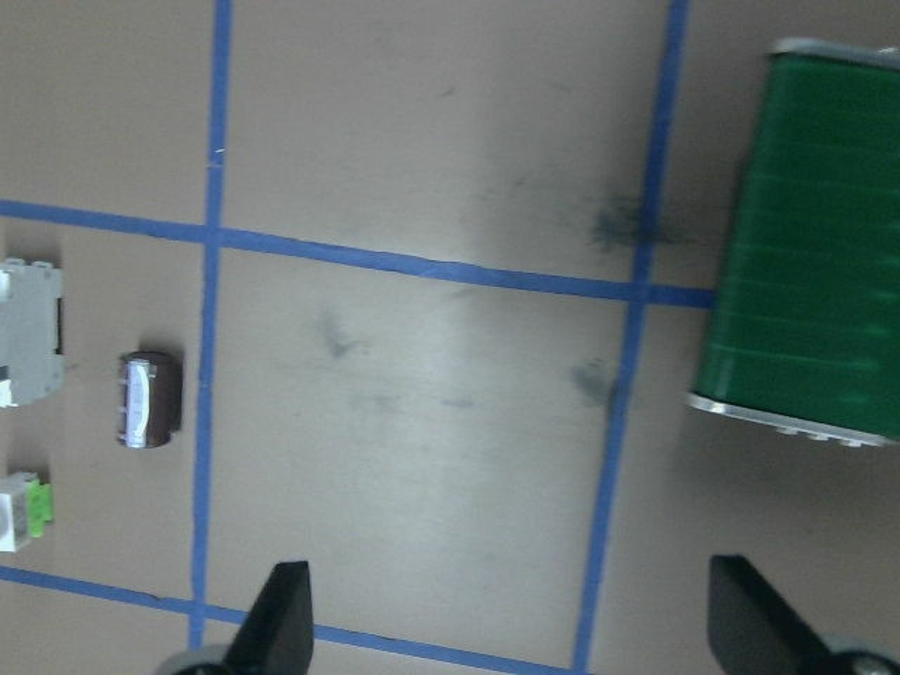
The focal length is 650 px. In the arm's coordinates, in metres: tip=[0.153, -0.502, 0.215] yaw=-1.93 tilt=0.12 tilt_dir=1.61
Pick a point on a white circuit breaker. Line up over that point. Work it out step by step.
White circuit breaker: at (33, 373)
Going straight down, the gripper lands at: (517, 382)
Error right in the image ~ -0.287 m
Error up in the image ~ 0.005 m
Image right, in the arm's axes = (cos(yaw), sin(yaw)) = (cos(-1.93), sin(-1.93)) = (-0.352, -0.936)
Image up, in the arm's axes = (-sin(yaw), cos(yaw)) = (0.936, -0.352)
Move = error right * image right + error up * image up = -0.287 * (-0.352, -0.936) + 0.005 * (0.936, -0.352) = (0.106, 0.267) m
Goal = tip + move = (0.153, -0.502) + (0.106, 0.267) = (0.259, -0.235) m
Length of the move = sqrt(0.106**2 + 0.267**2) = 0.287 m
Lined up before the move (within 0.02 m)? 0.287 >= 0.02, so no
